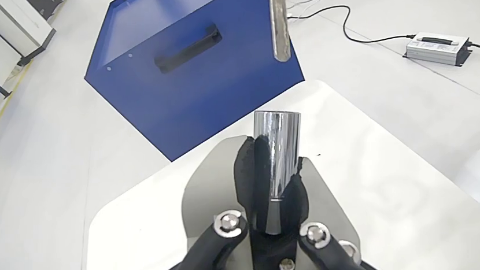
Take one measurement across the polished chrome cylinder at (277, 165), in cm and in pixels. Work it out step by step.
Physical span: about 4.8 cm
Endpoints: (277, 111), (277, 233)
Apparent span = 233 - 111 = 122 px
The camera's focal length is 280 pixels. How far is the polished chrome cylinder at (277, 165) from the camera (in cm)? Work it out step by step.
Distance from the camera = focal length * physical span / apparent span = 280 * 4.8 / 122 = 11.0 cm
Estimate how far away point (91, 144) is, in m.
2.096
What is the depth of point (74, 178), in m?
1.888
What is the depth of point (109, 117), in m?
2.248
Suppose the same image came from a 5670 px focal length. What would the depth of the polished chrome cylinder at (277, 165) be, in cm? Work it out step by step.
Distance from the camera = focal length * physical span / apparent span = 5670 * 4.8 / 122 = 223.1 cm
